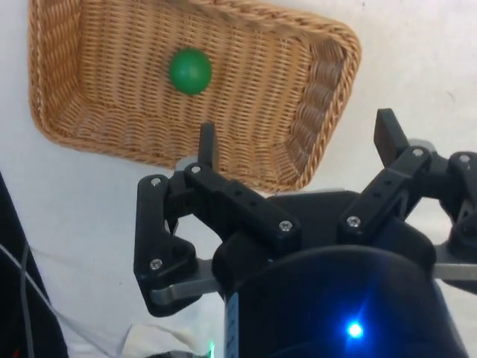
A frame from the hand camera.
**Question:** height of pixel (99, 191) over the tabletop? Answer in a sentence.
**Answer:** Its height is 0.0 cm.

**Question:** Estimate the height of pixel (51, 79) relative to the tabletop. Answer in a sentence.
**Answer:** Its height is 5.1 cm.

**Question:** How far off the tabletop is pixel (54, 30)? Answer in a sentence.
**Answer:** Its height is 4.7 cm.

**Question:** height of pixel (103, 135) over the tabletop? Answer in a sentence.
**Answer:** It's 4.7 cm up.

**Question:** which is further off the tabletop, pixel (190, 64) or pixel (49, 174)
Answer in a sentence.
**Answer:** Pixel (190, 64) is higher.

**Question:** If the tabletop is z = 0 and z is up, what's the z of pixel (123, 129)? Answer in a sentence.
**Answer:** It's 3.5 cm up.

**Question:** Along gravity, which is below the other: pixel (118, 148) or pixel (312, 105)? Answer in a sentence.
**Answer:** It's pixel (312, 105).

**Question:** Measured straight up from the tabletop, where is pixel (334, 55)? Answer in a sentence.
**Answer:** It's 3.9 cm up.

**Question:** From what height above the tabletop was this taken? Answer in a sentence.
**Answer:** It's 46.0 cm up.

